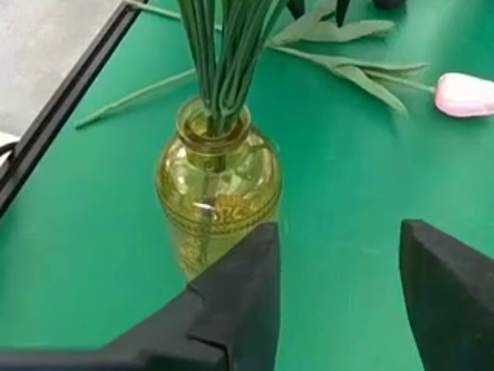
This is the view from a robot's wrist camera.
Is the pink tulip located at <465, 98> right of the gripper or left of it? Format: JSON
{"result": "right"}
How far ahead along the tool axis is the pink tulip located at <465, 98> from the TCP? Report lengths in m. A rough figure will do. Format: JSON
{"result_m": 0.30}
